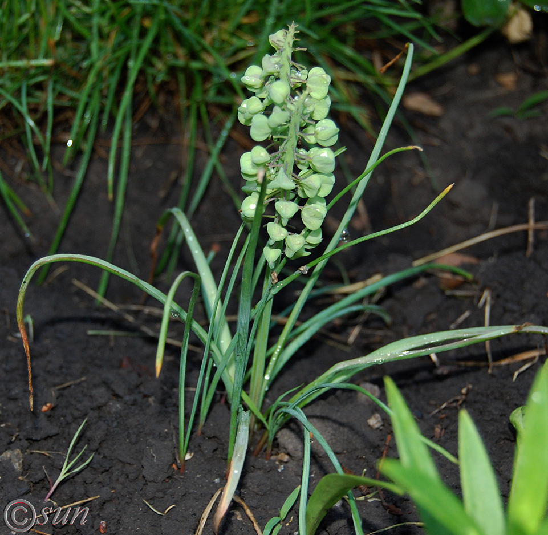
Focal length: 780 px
[request] Quick check: how far is the narrow grass blade @ column 346, row 215 from the grape hyacinth plant @ column 291, row 163 (cm)?
[reply] 6.1
[request] Estimate, in the real 3D scene, the distance from the broad green leaf @ column 408, row 434 to the strap-shaped leaf @ column 531, row 463. [cm]
[reply] 3.8
[request] Range to the grape hyacinth plant @ column 291, row 163 (cm)?
[reply] 29.9
[request] Which of the narrow grass blade @ column 346, row 215 and the strap-shaped leaf @ column 531, row 463 is the camera farther from?
[reply] narrow grass blade
